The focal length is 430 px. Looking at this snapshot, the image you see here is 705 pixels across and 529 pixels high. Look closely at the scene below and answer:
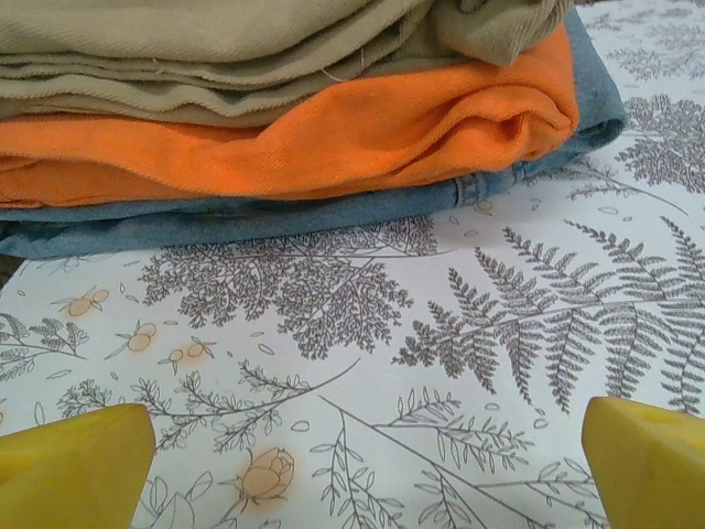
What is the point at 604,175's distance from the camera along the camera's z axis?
225mm

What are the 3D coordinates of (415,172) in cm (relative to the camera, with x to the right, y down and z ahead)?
(2.5, -3.9, 18.1)

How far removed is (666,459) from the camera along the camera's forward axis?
6.8 centimetres

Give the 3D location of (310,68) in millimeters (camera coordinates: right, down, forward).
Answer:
(-18, -77, 167)

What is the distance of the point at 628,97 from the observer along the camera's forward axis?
266 millimetres

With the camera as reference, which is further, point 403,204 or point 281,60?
point 403,204

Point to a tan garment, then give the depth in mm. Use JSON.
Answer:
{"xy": [221, 45], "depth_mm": 169}

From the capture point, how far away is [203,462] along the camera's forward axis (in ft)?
0.521

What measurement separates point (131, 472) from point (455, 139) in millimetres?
145

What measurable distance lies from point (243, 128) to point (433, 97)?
8.5 centimetres

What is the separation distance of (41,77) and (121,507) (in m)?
0.185

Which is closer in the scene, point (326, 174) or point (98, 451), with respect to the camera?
point (98, 451)

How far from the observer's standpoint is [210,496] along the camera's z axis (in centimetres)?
15.0

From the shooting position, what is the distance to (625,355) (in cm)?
16.1

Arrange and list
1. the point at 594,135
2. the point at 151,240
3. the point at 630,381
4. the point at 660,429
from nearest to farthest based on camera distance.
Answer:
the point at 660,429, the point at 630,381, the point at 594,135, the point at 151,240

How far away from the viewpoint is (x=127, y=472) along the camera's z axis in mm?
86

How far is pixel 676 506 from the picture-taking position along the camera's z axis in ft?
0.220

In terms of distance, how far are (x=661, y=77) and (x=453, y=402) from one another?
0.264m
